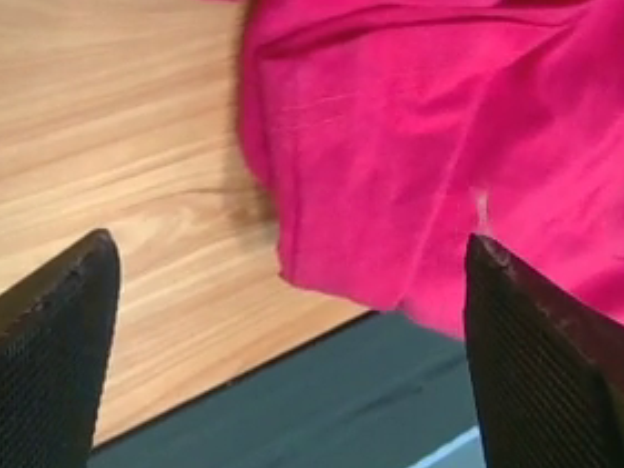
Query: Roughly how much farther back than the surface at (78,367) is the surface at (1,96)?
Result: around 0.074 meters
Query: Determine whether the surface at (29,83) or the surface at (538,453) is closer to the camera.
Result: the surface at (538,453)
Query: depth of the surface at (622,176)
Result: around 0.314 meters
